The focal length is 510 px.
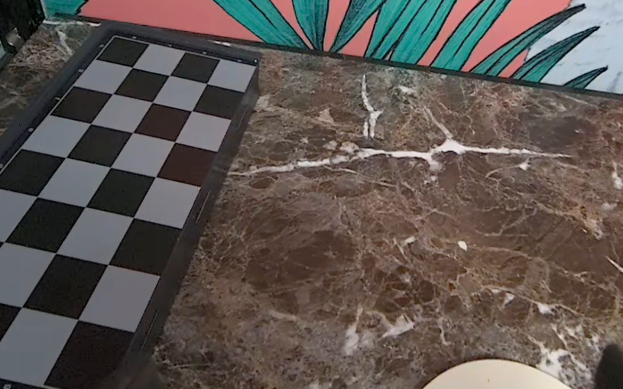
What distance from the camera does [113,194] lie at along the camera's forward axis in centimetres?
31.2

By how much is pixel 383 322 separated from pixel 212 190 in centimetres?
12.8

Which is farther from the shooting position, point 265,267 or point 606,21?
point 606,21

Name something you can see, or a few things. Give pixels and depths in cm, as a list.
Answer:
- chessboard [66,215]: 30.4 cm

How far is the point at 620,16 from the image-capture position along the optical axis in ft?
1.416

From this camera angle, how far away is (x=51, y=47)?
43.3 centimetres

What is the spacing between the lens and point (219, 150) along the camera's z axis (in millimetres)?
337

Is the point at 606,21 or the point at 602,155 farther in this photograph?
the point at 606,21

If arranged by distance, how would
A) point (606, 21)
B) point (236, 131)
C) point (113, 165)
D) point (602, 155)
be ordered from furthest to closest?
point (606, 21) > point (602, 155) > point (236, 131) > point (113, 165)

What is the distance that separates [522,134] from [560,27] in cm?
12.0

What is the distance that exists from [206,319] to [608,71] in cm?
43.1

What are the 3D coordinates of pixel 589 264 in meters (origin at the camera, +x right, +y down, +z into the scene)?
(0.192, 0.044, 0.347)

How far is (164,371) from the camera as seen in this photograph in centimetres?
29.9

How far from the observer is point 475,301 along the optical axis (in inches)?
12.95

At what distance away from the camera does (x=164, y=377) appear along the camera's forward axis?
296 millimetres

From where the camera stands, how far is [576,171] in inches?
15.58

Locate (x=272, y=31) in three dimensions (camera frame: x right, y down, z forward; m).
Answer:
(-0.037, -0.148, 0.484)

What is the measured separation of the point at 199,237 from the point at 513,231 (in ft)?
0.693
